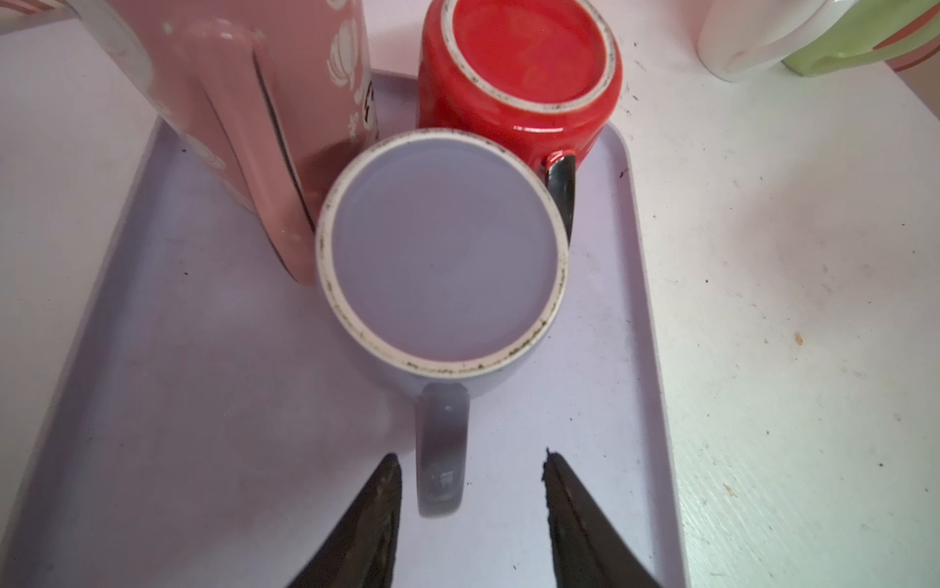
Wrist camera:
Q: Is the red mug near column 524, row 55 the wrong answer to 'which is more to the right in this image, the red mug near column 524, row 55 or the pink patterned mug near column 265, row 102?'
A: no
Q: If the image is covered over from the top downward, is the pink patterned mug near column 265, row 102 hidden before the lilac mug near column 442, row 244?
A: yes
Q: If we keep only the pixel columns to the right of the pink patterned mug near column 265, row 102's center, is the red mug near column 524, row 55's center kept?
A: yes
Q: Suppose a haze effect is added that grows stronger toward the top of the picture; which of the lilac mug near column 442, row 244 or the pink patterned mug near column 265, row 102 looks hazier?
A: the pink patterned mug
